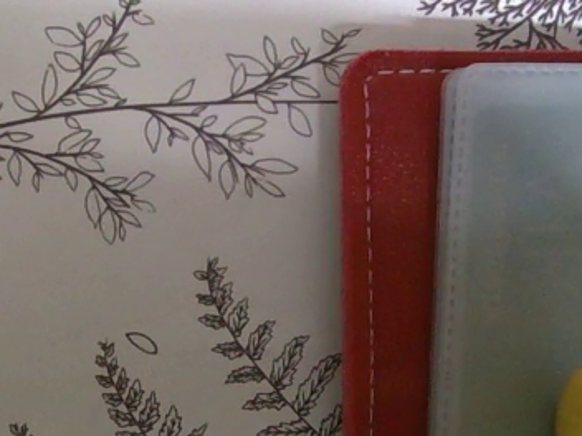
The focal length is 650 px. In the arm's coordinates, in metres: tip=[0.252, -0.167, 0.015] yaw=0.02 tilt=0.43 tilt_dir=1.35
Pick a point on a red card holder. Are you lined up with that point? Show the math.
Red card holder: at (392, 86)
Going straight down, the gripper lands at: (232, 393)
Gap right in the picture ≈ 0.023 m
Gap up in the picture ≈ 0.046 m
Picture right, in the arm's axes = (cos(yaw), sin(yaw)) = (cos(0.02), sin(0.02)) = (1.000, 0.020)
Picture up, in the arm's axes = (-sin(yaw), cos(yaw)) = (-0.020, 1.000)
Move = gap right × picture right + gap up × picture up = 0.023 × (1.000, 0.020) + 0.046 × (-0.020, 1.000) = (0.022, 0.046) m
Target = tip + move = (0.252, -0.167) + (0.022, 0.046) = (0.274, -0.121) m
Length of the move = √(0.022² + 0.046²) = 0.051 m
Lined up (within 0.02 m)? 0.051 ≥ 0.02, so no
